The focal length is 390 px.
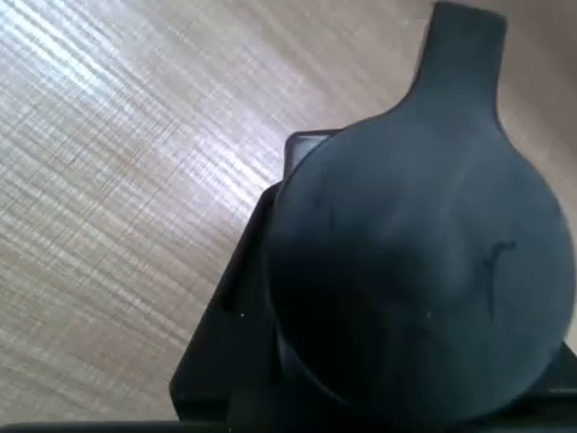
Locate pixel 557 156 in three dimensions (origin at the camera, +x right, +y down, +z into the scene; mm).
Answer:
(174, -39, 240)

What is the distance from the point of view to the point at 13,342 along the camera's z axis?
0.166 meters

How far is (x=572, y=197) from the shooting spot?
24.1cm

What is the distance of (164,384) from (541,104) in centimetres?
26.9

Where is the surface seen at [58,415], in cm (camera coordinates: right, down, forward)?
(-9.5, 8.2, 16.8)

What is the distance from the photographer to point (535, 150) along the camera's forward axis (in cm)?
23.5

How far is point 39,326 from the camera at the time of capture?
168 millimetres

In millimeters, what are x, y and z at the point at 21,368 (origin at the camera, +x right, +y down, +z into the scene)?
(-108, 62, 167)

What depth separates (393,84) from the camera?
0.208 meters

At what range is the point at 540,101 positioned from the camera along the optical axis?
9.39 inches

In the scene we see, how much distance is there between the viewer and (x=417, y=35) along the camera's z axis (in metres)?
0.214

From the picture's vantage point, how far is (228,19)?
0.186 metres

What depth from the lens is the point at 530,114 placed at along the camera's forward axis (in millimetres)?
236
